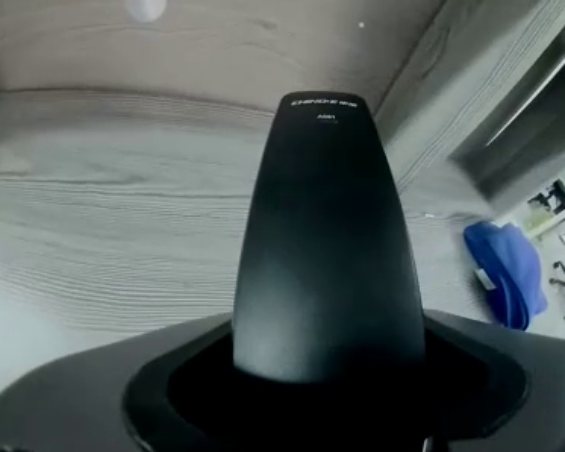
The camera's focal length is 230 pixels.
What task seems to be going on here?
Handling a telephone handset with a gripper
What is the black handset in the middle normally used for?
Talking on the phone
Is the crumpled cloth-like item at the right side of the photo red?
No, it is blue.
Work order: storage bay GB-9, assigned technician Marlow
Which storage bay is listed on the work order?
The storage bay listed is GB-9.
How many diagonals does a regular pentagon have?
A regular pentagon has five diagonals.
How much is the distance from the surface at 270,62 to the surface at 267,369?
The straight-line distance between the surface at 270,62 and the surface at 267,369 is 27.0 cm.
need distance the black telephone handset @ 329,247 to the surface at 135,238
The distance from the black telephone handset @ 329,247 to the surface at 135,238 is 15.3 cm.
